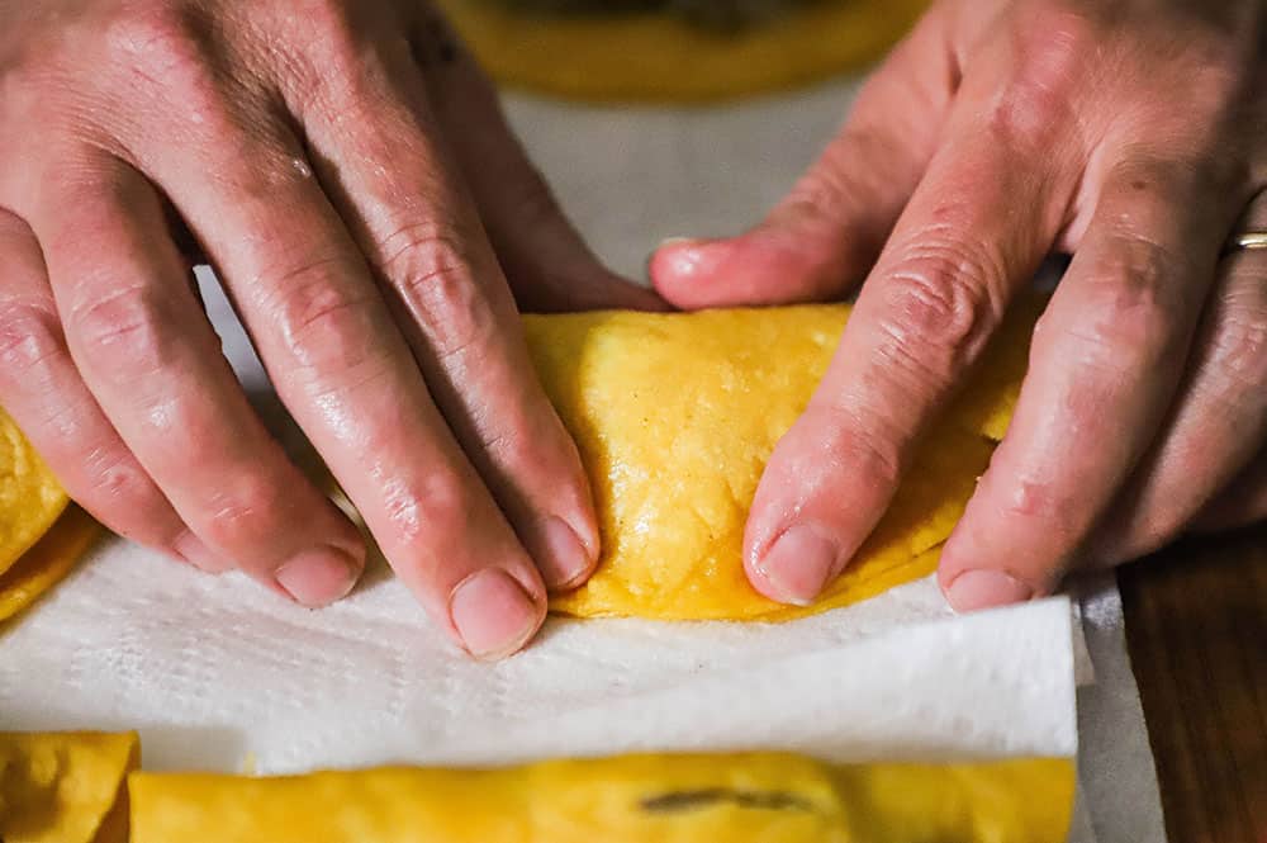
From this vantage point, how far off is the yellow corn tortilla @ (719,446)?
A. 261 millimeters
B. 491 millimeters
A
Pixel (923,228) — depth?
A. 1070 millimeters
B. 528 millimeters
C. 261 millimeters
C
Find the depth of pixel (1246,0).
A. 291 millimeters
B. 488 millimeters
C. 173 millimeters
A
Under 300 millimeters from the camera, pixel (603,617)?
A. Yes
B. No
A
